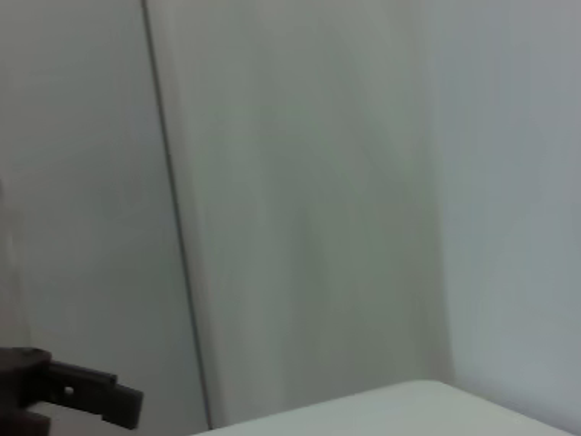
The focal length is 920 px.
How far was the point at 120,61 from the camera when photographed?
1.978m

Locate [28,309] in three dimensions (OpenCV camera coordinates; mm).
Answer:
(-572, 202, 2038)

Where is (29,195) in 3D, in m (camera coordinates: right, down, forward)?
(-0.554, -0.047, 2.004)

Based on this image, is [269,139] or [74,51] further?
[74,51]

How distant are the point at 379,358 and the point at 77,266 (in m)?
1.012

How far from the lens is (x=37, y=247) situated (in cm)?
202.2

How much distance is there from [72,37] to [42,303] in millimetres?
572

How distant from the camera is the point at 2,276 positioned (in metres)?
2.021

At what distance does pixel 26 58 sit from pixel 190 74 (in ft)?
1.324

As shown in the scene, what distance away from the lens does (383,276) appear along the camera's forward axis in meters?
1.170

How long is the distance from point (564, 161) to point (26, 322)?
1.582 meters

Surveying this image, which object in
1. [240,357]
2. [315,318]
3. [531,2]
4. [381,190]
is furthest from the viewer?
[240,357]

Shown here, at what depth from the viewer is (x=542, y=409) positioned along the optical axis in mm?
766

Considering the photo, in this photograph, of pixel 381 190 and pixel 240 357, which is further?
pixel 240 357

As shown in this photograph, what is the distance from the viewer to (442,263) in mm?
877

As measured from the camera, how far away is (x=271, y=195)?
1.493 metres

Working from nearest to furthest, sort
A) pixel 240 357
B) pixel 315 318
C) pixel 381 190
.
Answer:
pixel 381 190 → pixel 315 318 → pixel 240 357

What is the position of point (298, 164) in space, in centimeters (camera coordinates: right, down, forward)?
(1.2, -7.9, 136.9)

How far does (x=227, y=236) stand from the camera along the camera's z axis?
68.27 inches

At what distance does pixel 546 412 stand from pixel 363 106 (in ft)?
1.693

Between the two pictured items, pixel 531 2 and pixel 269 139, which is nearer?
pixel 531 2

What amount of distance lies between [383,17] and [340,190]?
258 millimetres

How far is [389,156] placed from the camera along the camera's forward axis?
43.90 inches
